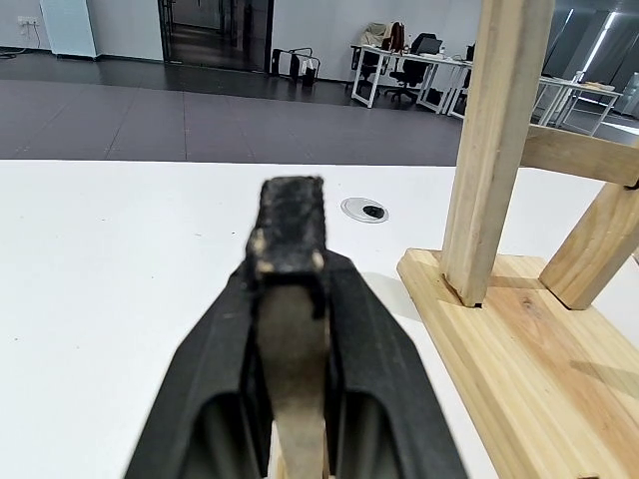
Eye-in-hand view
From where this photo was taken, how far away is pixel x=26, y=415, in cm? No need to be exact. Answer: 16cm
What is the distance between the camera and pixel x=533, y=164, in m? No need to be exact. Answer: 0.19m
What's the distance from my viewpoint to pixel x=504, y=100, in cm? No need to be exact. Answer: 16cm
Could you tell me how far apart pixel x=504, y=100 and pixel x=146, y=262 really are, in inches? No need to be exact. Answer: 11in
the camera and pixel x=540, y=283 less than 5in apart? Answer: no
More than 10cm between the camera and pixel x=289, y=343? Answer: no
